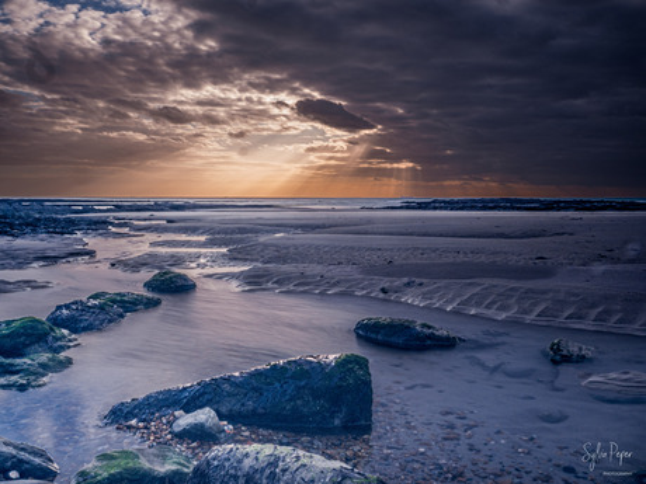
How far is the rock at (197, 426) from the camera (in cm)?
278.7
